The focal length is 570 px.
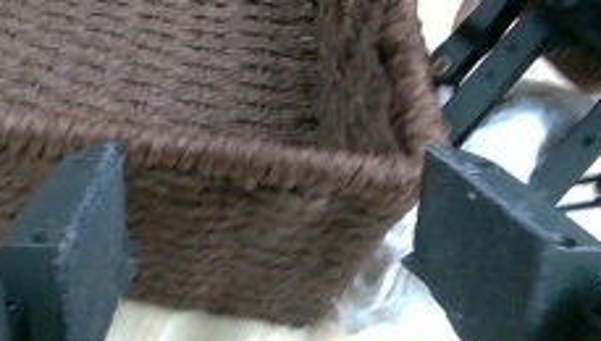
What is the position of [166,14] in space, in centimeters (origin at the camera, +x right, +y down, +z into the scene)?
(-7.4, -8.7, 30.6)

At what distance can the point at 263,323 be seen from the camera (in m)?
0.23

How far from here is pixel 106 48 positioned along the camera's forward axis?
0.28m

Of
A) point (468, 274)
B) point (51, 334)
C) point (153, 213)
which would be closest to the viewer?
point (51, 334)

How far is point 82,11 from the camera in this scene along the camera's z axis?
0.29 m

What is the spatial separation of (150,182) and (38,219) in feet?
0.29

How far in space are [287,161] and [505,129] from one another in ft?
0.28

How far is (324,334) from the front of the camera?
23.7cm

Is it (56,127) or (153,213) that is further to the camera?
(153,213)

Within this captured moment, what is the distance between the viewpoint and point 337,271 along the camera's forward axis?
199 millimetres

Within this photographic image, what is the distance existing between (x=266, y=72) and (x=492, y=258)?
232 millimetres

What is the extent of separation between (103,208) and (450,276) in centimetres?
5.6

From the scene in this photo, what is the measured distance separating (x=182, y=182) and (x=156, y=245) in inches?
1.53

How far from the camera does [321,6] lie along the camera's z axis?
0.30m

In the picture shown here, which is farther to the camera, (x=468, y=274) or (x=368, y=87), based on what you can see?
(x=368, y=87)

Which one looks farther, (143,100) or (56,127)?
(143,100)

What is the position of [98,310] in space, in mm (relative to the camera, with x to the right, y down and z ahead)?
(-30, 21, 82)

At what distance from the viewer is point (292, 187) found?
161 mm

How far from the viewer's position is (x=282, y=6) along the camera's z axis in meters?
0.33

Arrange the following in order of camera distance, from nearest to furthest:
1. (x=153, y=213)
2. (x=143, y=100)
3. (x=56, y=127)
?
(x=56, y=127)
(x=153, y=213)
(x=143, y=100)

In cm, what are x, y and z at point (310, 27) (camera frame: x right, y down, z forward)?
(0.5, -8.1, 32.4)

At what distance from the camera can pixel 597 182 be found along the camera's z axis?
18.9 cm

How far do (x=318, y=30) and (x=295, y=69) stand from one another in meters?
0.02
